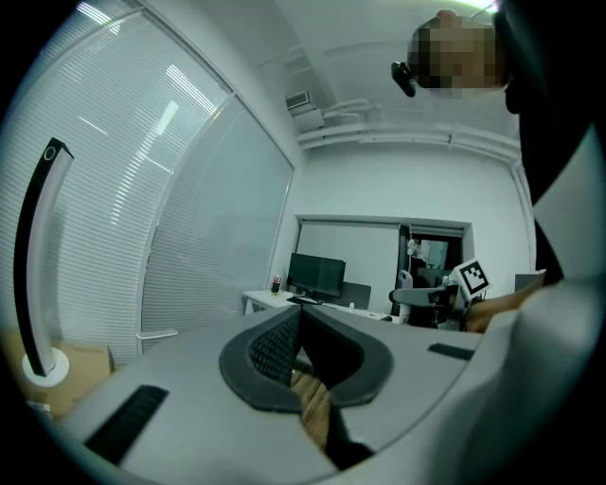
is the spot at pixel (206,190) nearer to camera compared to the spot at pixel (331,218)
Yep.

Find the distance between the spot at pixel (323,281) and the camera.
Its depth is about 1.3 m.

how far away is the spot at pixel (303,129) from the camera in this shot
Around 1.7 m.

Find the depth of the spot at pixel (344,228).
I'd say 1.7 m.

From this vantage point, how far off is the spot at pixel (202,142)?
Estimated at 0.7 m.

